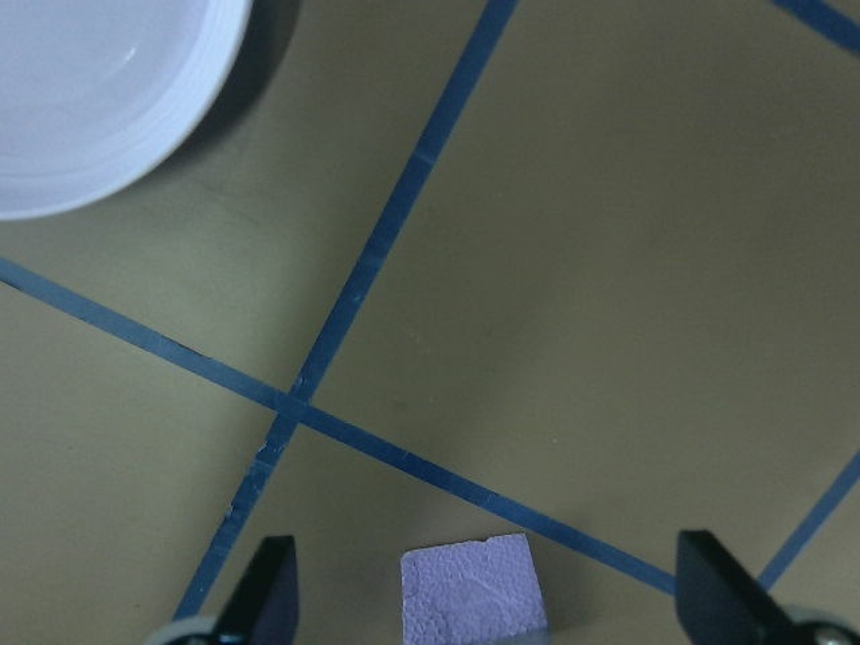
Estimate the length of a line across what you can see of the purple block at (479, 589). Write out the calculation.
Actual size ≈ 5.6 cm
Edge pixels: (404, 593), (538, 587)
Size in the image = √((538 − 404)² + (593 − 587)²) = 134 px
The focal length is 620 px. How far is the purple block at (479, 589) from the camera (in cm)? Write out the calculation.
Depth = focal length × actual size ÷ size in the image = 620 × 5.6 ÷ 134 = 25.9 cm
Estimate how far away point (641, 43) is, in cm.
23.3
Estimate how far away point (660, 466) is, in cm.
28.2
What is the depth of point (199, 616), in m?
0.30
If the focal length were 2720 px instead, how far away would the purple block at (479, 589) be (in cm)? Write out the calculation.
Depth = focal length × actual size ÷ size in the image = 2720 × 5.6 ÷ 134 = 113.7 cm
